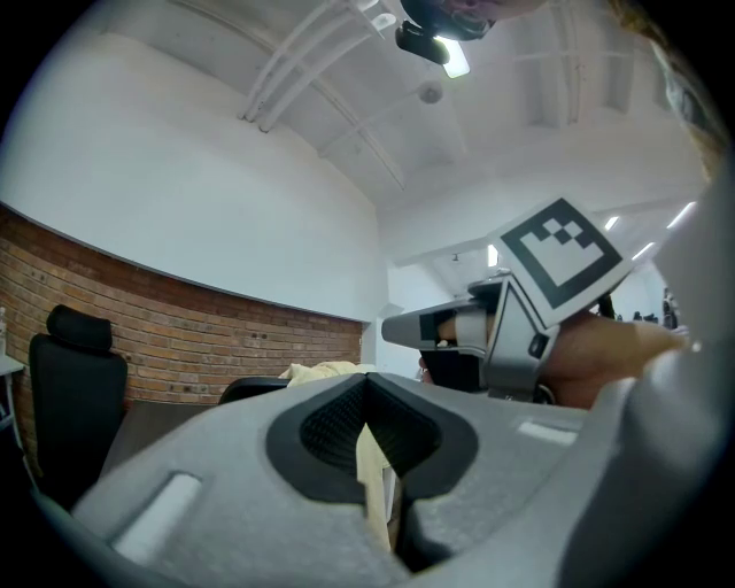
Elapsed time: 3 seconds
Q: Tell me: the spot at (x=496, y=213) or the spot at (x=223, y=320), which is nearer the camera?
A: The spot at (x=223, y=320).
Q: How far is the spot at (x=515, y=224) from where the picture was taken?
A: Approx. 0.08 metres.
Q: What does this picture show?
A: A fisheye view over a grey gripper's closed black fingers shows a second hand-held gripper with a square black-and-white marker, in a white-ceilinged room with a partly brick wall.
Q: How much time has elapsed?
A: 3 seconds have elapsed.
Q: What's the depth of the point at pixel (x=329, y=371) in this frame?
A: Approx. 0.26 metres.
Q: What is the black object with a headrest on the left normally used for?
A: It is a chair, normally used for sitting on.
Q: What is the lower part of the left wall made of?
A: Reddish-brown brick
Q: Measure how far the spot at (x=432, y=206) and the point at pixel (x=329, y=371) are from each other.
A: Approx. 2.11 metres.
